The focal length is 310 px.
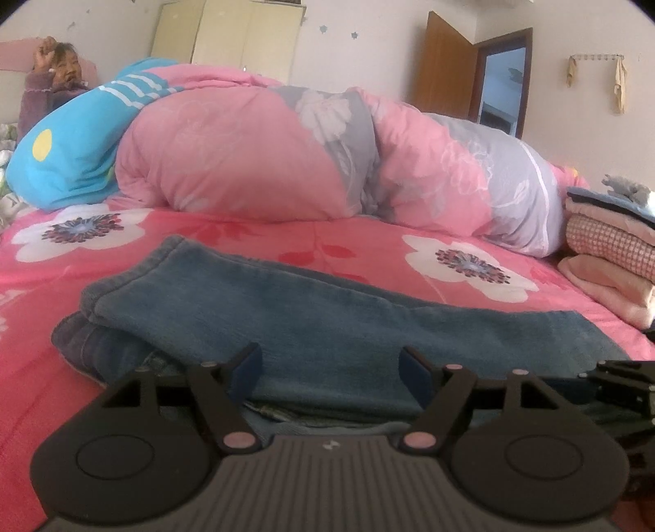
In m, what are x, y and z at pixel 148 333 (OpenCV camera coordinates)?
(-0.090, 0.027, 0.131)

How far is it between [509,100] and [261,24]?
7.927 ft

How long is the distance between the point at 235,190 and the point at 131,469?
0.421 meters

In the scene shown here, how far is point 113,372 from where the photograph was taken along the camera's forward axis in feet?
0.390

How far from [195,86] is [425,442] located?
53.8 cm

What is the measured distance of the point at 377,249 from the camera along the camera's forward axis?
0.448 m

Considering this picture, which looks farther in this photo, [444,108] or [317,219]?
[444,108]

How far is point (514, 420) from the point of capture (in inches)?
2.37

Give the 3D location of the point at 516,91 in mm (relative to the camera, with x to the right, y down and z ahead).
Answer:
(1828, -1852, 2137)

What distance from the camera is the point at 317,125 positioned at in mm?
451

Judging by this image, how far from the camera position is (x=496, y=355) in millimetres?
211

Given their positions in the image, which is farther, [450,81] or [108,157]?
[450,81]

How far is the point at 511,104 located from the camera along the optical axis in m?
2.299

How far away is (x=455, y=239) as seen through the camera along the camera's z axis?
1.894 feet

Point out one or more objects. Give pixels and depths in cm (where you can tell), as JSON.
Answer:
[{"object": "blue pillow", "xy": [78, 139]}, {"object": "person", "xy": [49, 86]}, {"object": "brown door", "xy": [446, 66], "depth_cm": 188.3}, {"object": "pink flowered bedsheet", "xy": [229, 233], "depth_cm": 40.8}]

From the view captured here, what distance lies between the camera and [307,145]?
446 millimetres

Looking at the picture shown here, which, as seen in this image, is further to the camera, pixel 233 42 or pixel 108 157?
pixel 233 42

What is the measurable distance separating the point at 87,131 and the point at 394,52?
2590 millimetres
